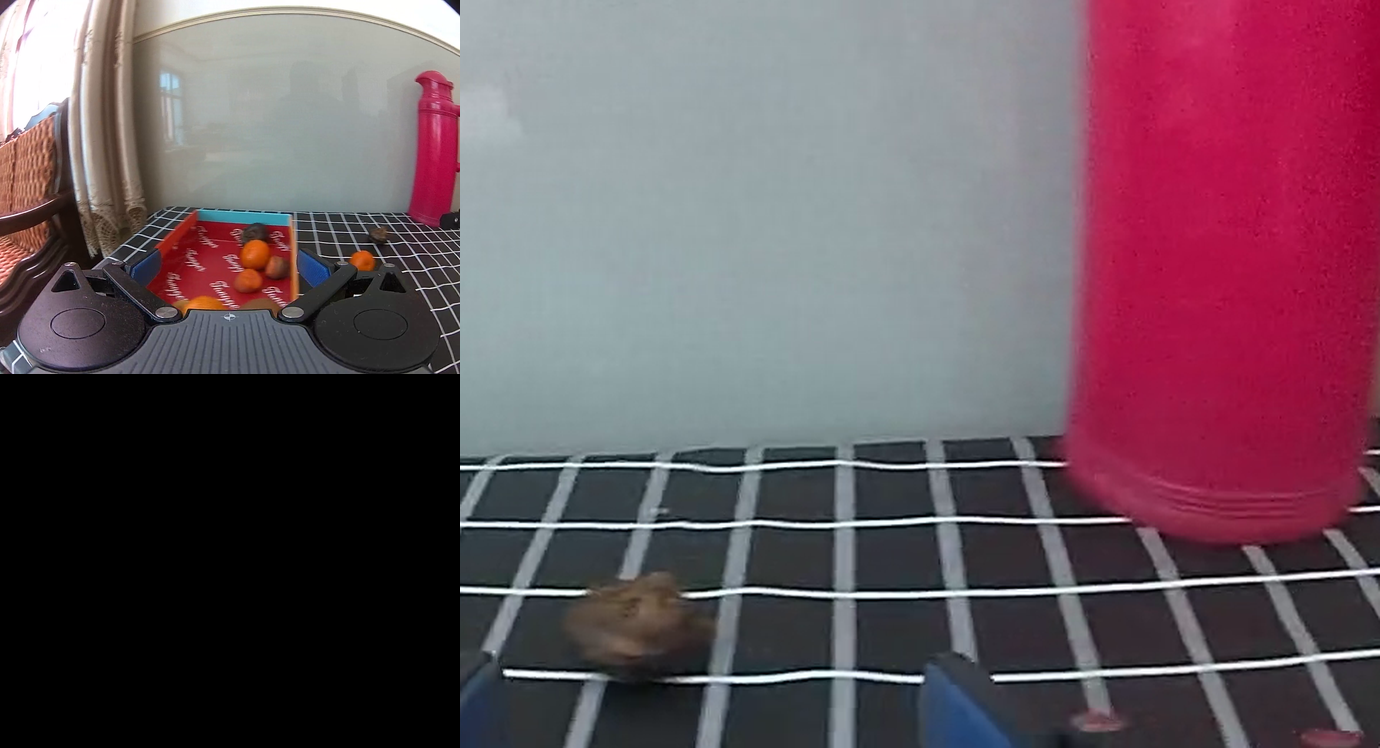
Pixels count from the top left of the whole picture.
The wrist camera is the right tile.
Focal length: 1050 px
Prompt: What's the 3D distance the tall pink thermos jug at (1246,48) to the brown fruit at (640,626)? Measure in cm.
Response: roughly 28 cm

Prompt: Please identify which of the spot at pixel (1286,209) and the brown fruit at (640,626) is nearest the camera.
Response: The brown fruit at (640,626) is closer.

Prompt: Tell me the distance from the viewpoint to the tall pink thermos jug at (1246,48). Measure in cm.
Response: Somewhere near 35 cm.

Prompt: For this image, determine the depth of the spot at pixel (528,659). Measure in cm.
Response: Estimated at 33 cm.

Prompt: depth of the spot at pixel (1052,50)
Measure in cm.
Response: About 46 cm from the camera.

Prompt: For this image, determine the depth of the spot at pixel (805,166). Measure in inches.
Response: That's 18 in.

